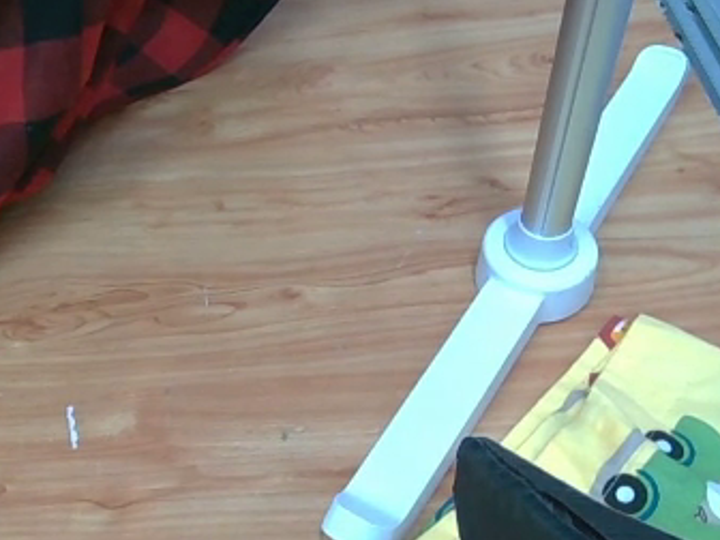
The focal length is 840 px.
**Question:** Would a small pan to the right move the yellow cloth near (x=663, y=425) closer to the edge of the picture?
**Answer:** No

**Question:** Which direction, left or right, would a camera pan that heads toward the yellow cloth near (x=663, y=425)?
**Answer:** Right

